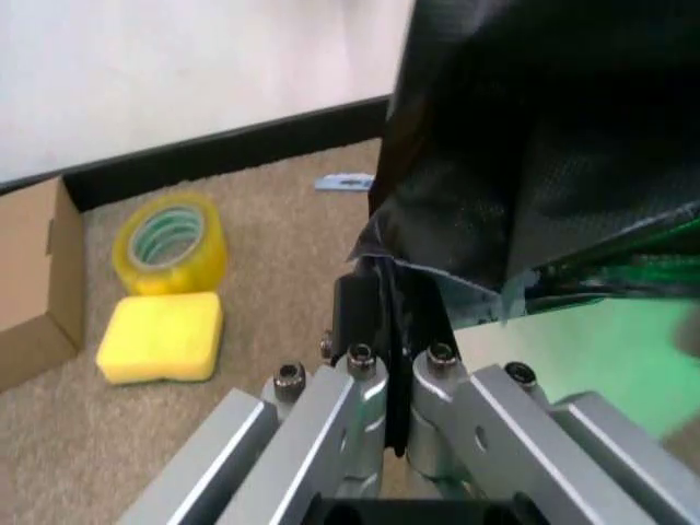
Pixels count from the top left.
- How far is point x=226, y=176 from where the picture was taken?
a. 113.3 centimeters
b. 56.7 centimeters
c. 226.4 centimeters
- b. 56.7 centimeters
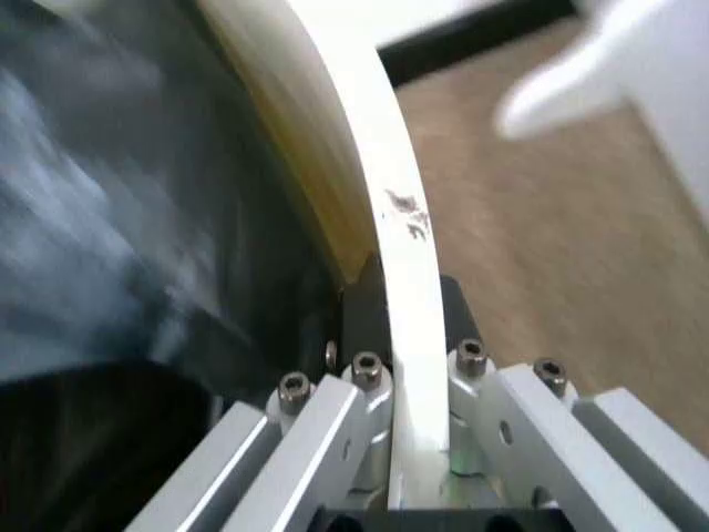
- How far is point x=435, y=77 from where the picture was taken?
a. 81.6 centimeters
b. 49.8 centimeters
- b. 49.8 centimeters
